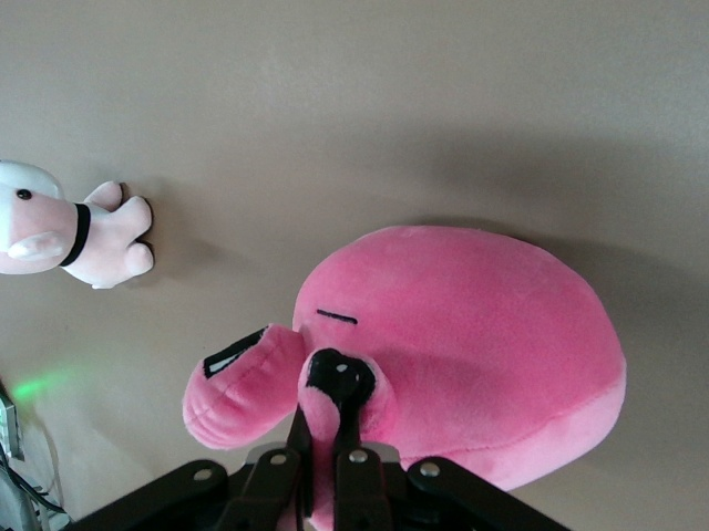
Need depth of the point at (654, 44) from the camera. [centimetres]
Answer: 22.9
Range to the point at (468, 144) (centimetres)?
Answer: 29.3
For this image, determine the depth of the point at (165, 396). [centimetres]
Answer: 58.8
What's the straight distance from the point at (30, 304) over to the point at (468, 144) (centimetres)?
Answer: 82.5
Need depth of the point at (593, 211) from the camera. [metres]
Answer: 0.264
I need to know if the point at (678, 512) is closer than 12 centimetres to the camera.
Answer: No
